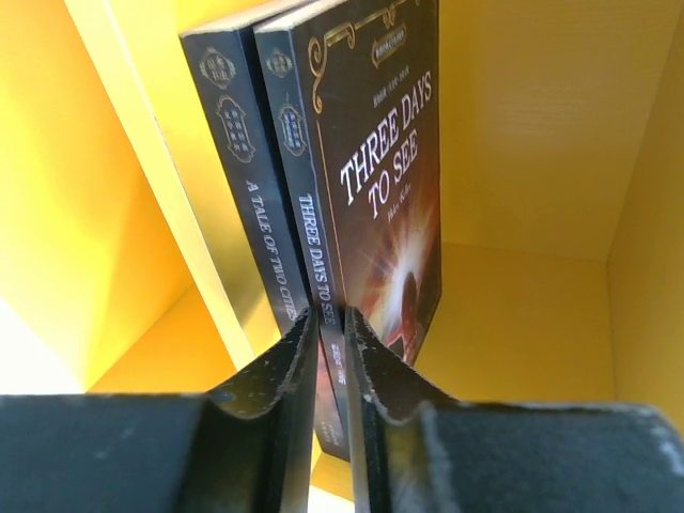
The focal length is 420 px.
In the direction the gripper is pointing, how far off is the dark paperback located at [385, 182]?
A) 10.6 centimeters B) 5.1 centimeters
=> B
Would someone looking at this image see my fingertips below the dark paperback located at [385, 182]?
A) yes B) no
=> A
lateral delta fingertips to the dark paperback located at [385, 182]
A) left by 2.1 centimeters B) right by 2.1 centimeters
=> B
